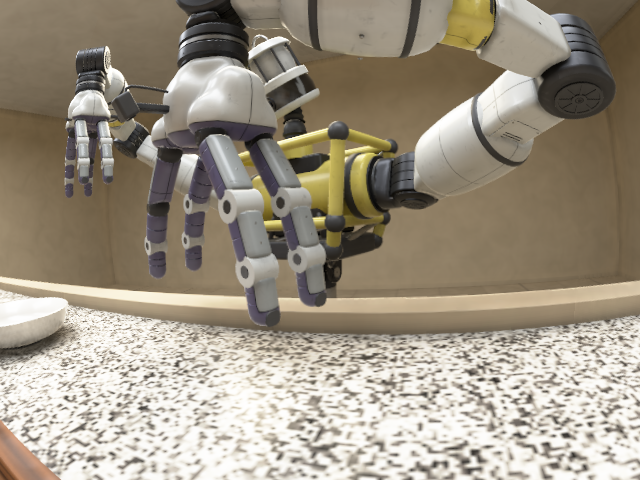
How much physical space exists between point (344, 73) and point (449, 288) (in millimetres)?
3515

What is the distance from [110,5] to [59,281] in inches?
198.98

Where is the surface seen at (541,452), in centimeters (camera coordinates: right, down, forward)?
(13.9, 13.3, 14.2)

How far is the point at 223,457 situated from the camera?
0.589 feet

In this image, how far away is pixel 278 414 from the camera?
23.5 cm

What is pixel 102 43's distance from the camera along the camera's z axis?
3.022 metres

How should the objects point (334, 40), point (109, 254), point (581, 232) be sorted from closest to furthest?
point (334, 40) < point (581, 232) < point (109, 254)

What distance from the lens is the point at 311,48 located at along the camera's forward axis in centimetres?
423.7

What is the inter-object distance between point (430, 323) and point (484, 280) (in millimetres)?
4459

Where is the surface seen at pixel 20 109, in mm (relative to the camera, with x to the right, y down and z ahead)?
(-5462, -2380, 3874)

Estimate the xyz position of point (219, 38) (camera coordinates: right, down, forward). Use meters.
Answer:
(-0.105, -0.211, 0.288)

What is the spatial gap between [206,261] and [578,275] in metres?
6.061

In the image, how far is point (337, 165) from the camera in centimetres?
79.1

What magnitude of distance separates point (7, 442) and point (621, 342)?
52.6 centimetres

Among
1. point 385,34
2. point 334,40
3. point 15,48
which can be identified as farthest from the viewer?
point 15,48

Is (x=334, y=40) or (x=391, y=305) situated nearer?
(x=334, y=40)

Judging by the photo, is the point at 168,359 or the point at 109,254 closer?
the point at 168,359

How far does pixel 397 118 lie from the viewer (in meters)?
4.383

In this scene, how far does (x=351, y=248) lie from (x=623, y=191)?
5000 mm

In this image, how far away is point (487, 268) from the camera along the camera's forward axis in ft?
13.799

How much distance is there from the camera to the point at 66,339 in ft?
1.266

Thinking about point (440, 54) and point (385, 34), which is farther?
point (440, 54)

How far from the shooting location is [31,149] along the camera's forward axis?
429.2 cm
